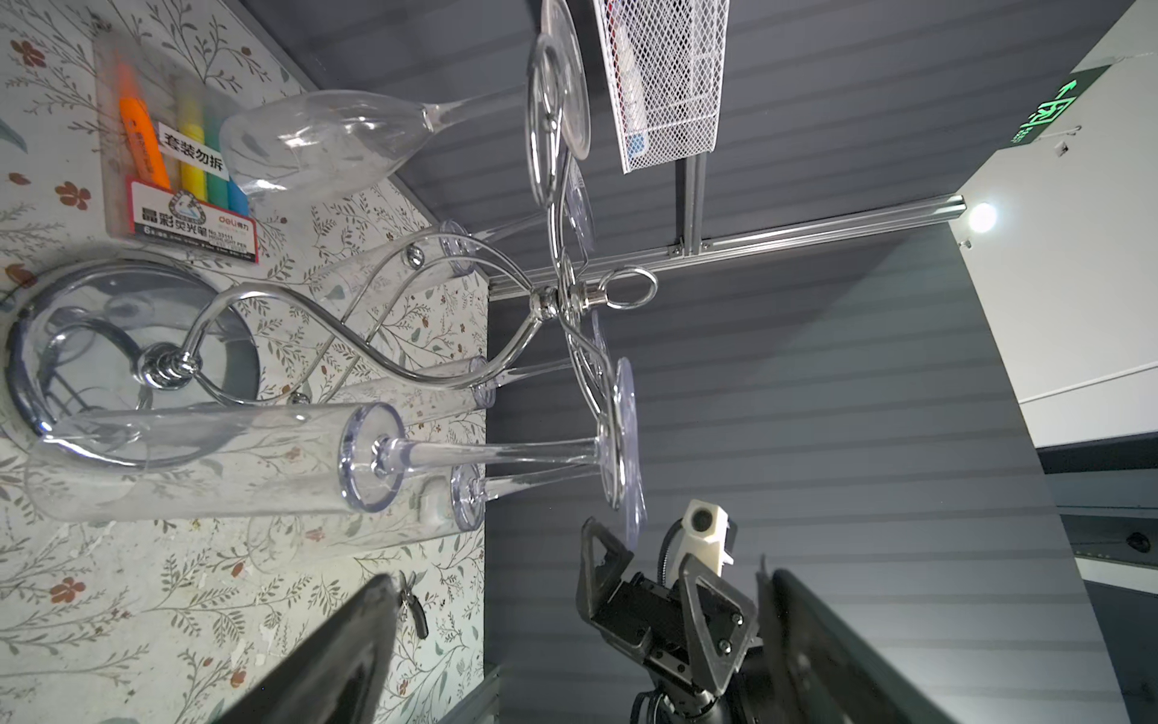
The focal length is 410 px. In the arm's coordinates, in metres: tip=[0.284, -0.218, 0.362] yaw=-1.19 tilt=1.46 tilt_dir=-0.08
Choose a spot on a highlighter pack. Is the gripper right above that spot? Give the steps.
Highlighter pack: at (175, 200)
Where the gripper would land: left of the image
Offset right in the image ≈ -0.003 m
Offset up in the image ≈ 0.269 m
Image right, in the arm's axes = (cos(yaw), sin(yaw)) = (cos(-1.19), sin(-1.19)) = (0.372, -0.928)
Image up, in the arm's axes = (-sin(yaw), cos(yaw)) = (0.928, 0.372)
Move = offset right · image right + offset up · image up = -0.003 · (0.372, -0.928) + 0.269 · (0.928, 0.372) = (0.249, 0.103) m
Goal = tip + move = (0.284, -0.218) + (0.249, 0.103) = (0.533, -0.115) m
Distance to move = √(0.249² + 0.103²) = 0.269 m
Lined up (within 0.02 m)? 0.269 ≥ 0.02, so no
